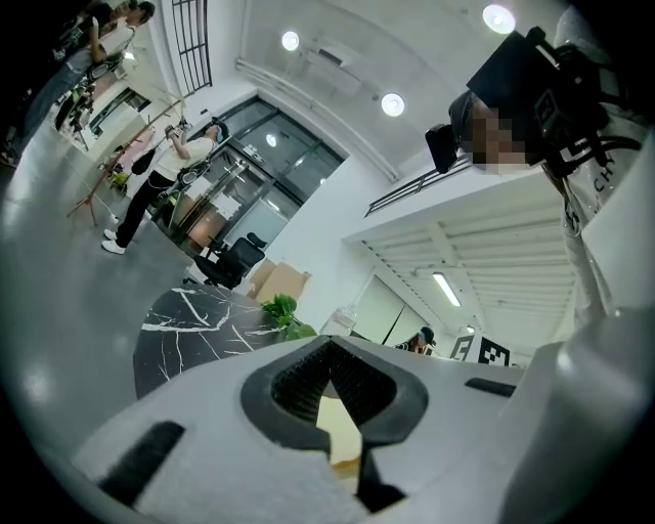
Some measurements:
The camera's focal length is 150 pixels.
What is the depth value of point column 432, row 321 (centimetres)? Maybe 458.4 centimetres.
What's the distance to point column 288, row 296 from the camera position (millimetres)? About 613 millimetres from the camera.
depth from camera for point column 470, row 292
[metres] The camera is 2.434 metres from point column 470, row 292.
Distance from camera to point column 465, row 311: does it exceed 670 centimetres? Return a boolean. false
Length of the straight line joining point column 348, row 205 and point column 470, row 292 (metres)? Around 3.280 metres, point to point.
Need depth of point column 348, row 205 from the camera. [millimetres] The depth is 3569 millimetres.
